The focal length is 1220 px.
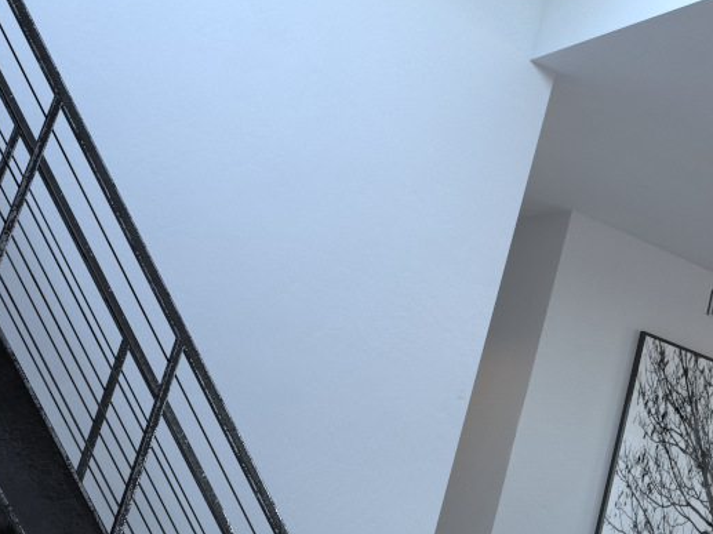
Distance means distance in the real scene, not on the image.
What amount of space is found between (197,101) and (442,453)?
65.9 inches

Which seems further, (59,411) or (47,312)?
(47,312)

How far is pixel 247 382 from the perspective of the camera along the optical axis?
15.0 ft

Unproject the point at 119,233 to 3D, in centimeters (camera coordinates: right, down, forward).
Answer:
(-82, -12, 441)

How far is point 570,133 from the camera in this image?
5.93 m

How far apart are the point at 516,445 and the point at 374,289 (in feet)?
8.12

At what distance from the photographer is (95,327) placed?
14.3 ft

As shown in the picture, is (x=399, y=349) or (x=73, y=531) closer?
(x=73, y=531)

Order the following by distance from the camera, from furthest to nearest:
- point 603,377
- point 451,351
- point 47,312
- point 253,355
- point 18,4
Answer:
point 603,377 > point 451,351 > point 253,355 > point 47,312 > point 18,4

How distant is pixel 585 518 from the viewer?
23.4 feet

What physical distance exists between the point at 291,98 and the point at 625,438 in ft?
11.7

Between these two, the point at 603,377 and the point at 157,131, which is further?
the point at 603,377

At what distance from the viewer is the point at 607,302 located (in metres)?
7.29

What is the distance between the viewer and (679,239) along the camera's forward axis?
23.5ft

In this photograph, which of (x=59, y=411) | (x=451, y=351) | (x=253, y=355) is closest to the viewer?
(x=59, y=411)

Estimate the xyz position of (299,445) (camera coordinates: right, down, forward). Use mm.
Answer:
(-204, 658, 4660)

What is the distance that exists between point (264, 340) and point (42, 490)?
4.37ft

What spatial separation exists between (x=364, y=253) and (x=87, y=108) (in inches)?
46.3

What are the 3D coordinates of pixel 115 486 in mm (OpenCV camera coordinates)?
(-815, 743, 4363)

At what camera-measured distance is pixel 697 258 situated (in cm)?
747

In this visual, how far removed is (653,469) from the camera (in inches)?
289

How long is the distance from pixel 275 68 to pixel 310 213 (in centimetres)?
57

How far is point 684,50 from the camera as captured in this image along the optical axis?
4636mm
